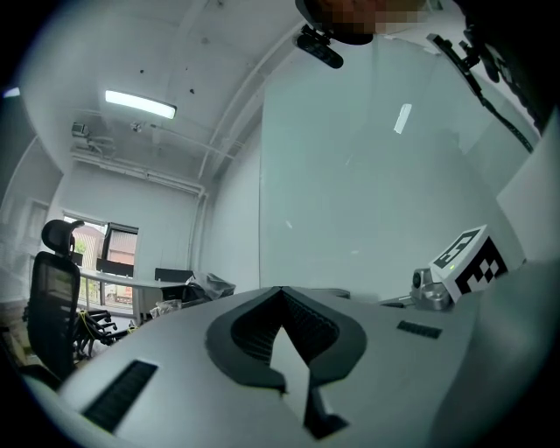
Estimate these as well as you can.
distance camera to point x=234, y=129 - 2019 mm
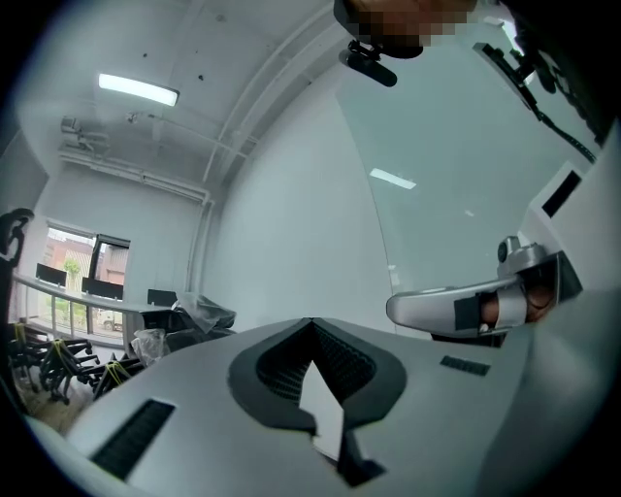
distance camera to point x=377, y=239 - 523 mm
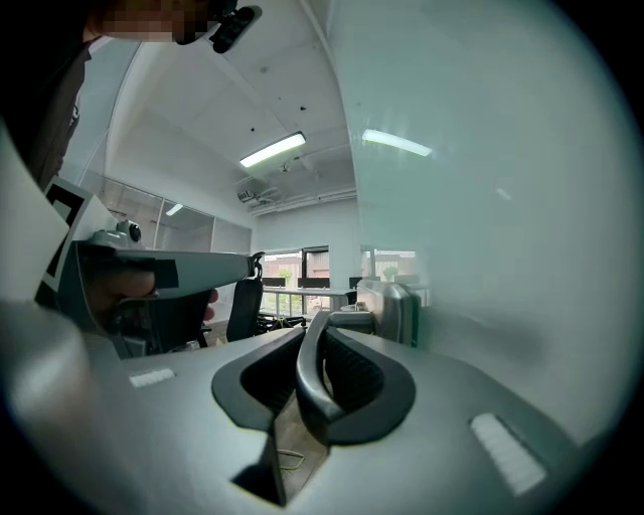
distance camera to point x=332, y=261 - 3536 mm
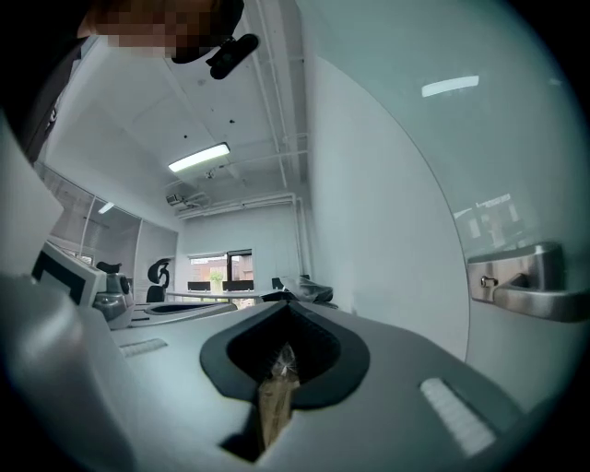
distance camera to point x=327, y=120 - 1039 mm
